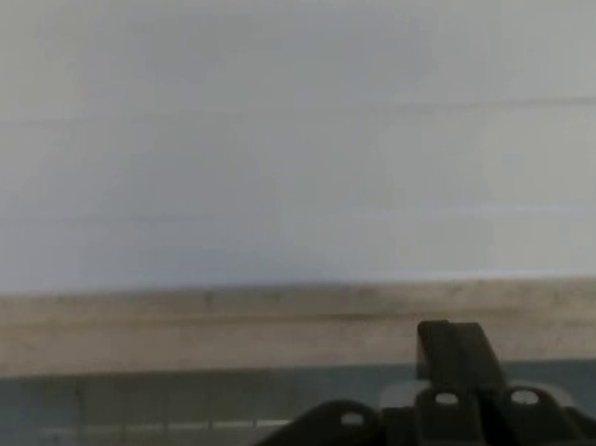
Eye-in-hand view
[request] the depth at the surface at <578, 331>? I need it in metres.
[reply] About 0.246 m.
[request] the depth at the surface at <322, 43>? I need it in metres.
[reply] About 0.265 m.
[request] the depth at the surface at <325, 428>? I need it in metres.
[reply] About 0.130 m.
[request] the depth at the surface at <193, 211>? I need it in metres.
[reply] About 0.237 m.
[request] the depth at the surface at <158, 327>? I need it in metres.
[reply] About 0.238 m.
